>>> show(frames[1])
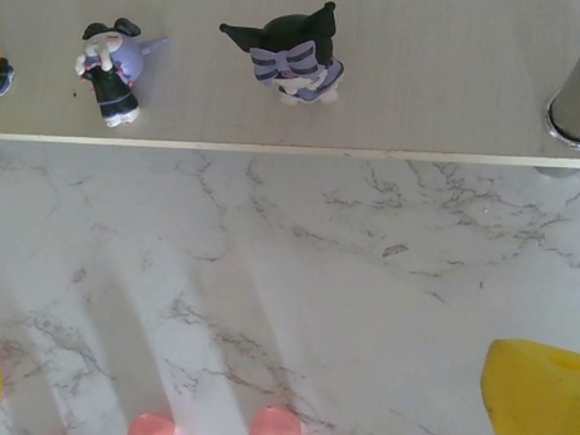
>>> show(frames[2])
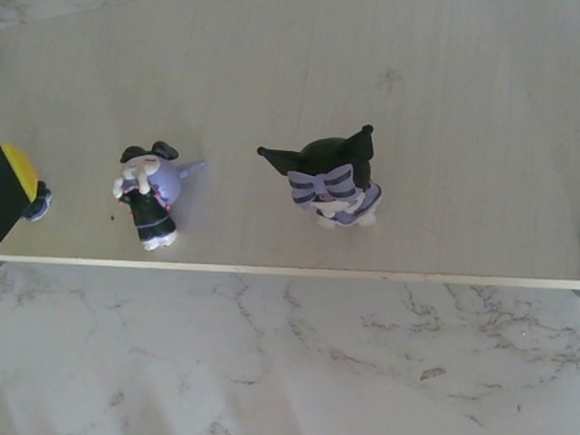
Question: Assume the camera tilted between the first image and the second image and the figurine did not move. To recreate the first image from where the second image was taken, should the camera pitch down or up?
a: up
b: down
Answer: b: down

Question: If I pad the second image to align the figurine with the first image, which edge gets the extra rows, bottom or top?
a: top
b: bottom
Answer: b: bottom

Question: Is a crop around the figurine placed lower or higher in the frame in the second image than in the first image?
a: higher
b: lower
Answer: b: lower

